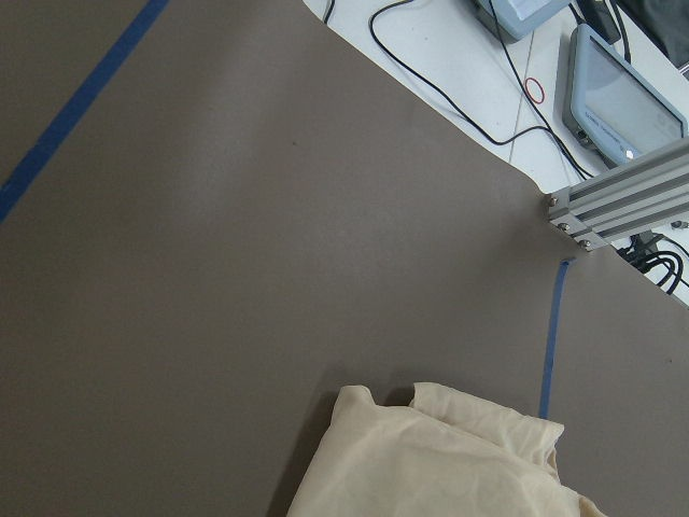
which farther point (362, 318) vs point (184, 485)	Point (362, 318).
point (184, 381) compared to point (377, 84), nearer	Point (184, 381).
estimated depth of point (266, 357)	30.2 cm.
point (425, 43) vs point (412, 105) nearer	Point (412, 105).
